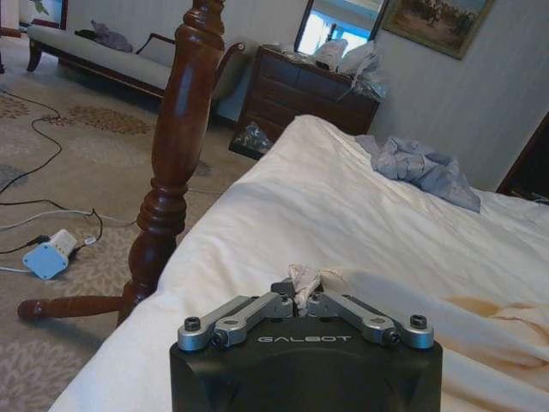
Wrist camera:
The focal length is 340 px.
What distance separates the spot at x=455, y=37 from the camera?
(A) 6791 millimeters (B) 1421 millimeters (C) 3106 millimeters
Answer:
(C)
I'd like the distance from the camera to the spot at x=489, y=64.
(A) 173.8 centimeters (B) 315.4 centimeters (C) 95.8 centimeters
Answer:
(B)
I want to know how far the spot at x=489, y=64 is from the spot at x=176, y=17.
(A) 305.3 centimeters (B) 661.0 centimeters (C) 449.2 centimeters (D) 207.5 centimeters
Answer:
(A)
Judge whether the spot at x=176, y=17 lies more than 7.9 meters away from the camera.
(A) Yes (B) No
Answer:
(B)
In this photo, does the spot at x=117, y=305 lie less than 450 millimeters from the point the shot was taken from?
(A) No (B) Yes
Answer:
(A)
